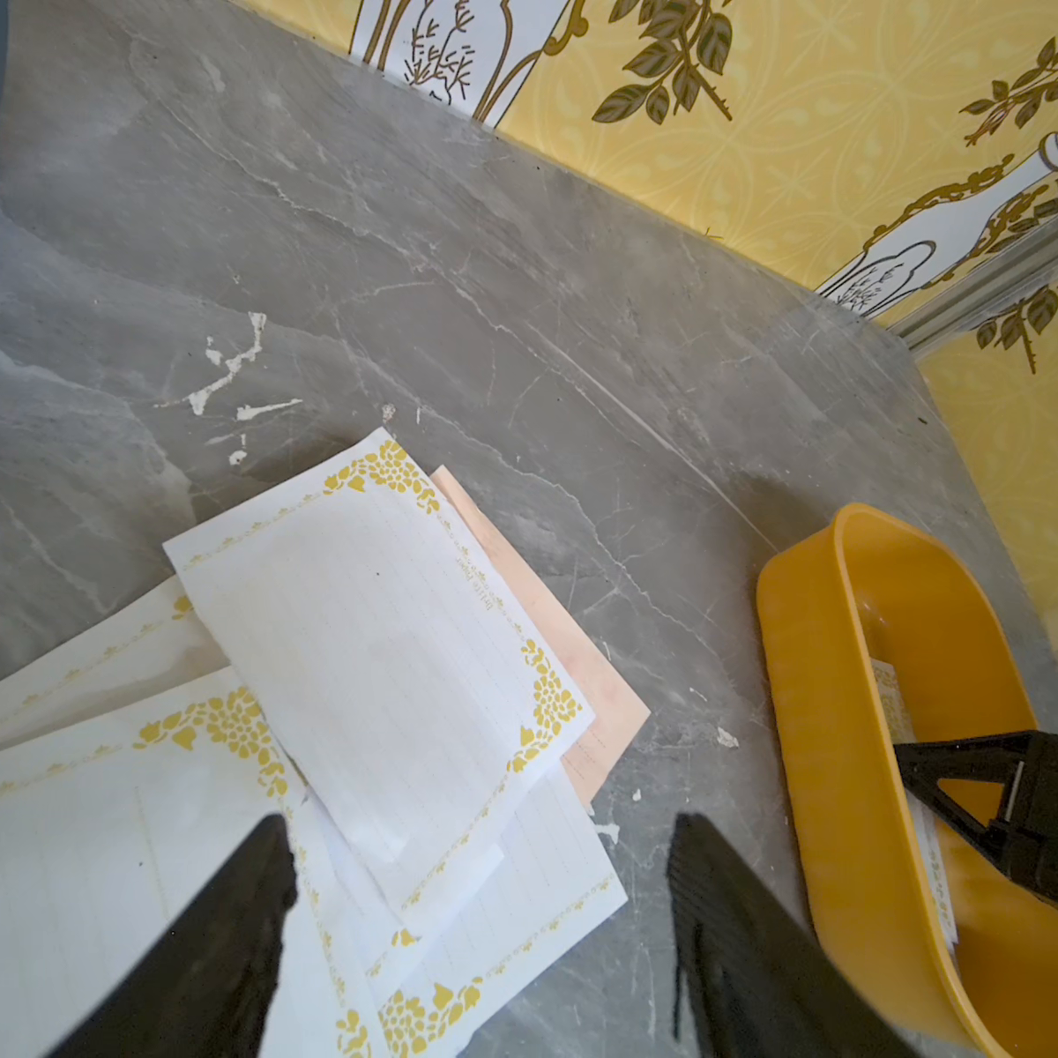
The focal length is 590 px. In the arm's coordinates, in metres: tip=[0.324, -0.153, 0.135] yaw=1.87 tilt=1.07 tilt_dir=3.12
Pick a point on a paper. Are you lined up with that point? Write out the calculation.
Paper: pixel (426, 707)
Spot straight below the gripper: (284, 858)
Error right in the image ≈ 0.040 m
Error up in the image ≈ 0.046 m
Image right, in the arm's axes = (cos(yaw), sin(yaw)) = (cos(1.87), sin(1.87)) = (-0.295, 0.956)
Image up, in the arm's axes = (-sin(yaw), cos(yaw)) = (-0.956, -0.295)
Move = error right · image right + error up · image up = 0.040 · (-0.295, 0.956) + 0.046 · (-0.956, -0.295) = (-0.056, 0.025) m
Goal = tip + move = (0.324, -0.153) + (-0.056, 0.025) = (0.268, -0.128) m
Distance to move = √((-0.056)² + 0.025²) = 0.061 m
Lined up (within 0.02 m)? 0.061 ≥ 0.02, so no
